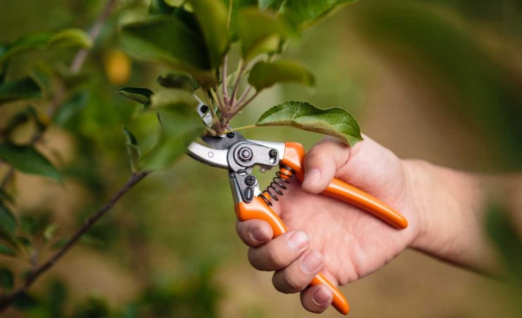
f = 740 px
I want to know how far the pruning shears at (288, 167) is from the camera. In centimetres, please. 58.0
I want to know how far the orange plastic handle at (344, 189) is from the camera. In centimetres, please. 58.9
I want to know how far the coiled metal spring at (277, 184) is from the camera. In centimetres, please. 58.2
From this photo, how wide is the pruning shears at (288, 167) in centimetres? 6.5
Tell me how wide the coiled metal spring at (277, 184) is. In centimetres, please. 1.3
Can you estimate how far the orange plastic handle at (344, 189) is from the coiled metal spring at (277, 184) in centimetres? 5.4
